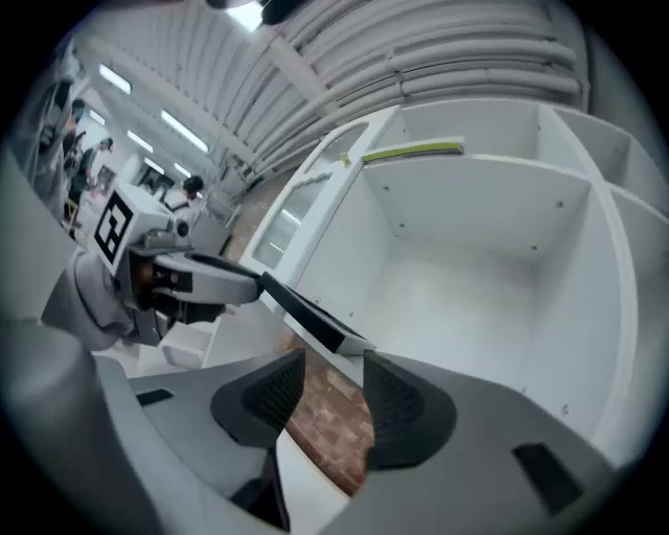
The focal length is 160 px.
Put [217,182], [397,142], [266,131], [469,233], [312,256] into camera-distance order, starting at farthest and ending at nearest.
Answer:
[217,182] > [266,131] > [397,142] > [469,233] > [312,256]

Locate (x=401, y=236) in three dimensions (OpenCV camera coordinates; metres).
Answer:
(0.191, -0.095, 0.433)

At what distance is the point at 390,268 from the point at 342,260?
0.181 metres

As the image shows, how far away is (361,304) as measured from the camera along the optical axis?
398 millimetres

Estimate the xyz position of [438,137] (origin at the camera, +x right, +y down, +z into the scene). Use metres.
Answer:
(0.307, -0.397, 0.342)

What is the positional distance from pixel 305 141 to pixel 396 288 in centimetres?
164.8

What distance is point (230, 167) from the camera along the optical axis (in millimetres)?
2290

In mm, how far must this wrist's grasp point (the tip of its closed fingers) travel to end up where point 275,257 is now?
241

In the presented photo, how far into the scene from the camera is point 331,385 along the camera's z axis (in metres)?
0.434

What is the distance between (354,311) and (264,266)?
0.768 ft

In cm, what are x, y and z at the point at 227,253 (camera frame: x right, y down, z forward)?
(-139.2, -20.6, 179.1)

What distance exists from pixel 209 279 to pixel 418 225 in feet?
1.340

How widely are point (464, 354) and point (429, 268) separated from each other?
8.38 inches

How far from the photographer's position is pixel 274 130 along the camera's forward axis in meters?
1.621

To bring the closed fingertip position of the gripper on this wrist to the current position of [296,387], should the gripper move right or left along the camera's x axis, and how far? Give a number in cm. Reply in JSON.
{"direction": "left", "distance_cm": 2.1}

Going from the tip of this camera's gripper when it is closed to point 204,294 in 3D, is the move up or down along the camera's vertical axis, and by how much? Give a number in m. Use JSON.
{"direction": "up", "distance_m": 0.032}

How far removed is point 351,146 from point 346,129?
182 mm

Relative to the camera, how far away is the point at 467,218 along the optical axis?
0.819 ft

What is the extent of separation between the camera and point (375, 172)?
274 millimetres

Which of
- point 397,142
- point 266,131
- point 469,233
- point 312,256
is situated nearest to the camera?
point 312,256

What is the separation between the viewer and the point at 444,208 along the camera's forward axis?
0.264 metres

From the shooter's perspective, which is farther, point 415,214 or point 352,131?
point 352,131

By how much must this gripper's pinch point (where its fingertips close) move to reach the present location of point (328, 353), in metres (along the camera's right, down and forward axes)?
(-0.001, 0.041, 0.057)

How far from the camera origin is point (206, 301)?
0.376 feet

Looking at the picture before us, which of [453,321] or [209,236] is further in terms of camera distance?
[209,236]

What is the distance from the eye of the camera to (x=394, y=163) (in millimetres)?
235

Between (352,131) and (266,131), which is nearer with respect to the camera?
(352,131)
